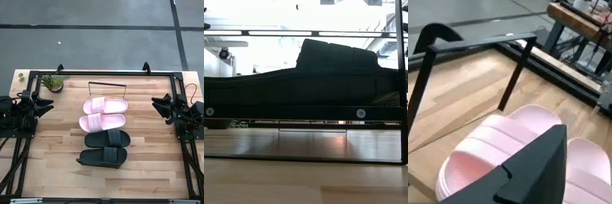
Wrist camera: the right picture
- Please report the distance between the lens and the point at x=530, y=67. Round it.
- 85 cm.
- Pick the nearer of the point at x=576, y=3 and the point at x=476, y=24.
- The point at x=576, y=3.
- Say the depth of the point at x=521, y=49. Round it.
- 90 cm.
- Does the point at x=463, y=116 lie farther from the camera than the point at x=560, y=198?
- Yes.
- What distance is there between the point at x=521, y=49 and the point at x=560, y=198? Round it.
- 82 cm.
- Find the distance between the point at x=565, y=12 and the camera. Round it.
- 182 cm.
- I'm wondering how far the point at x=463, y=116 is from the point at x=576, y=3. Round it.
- 169 cm.
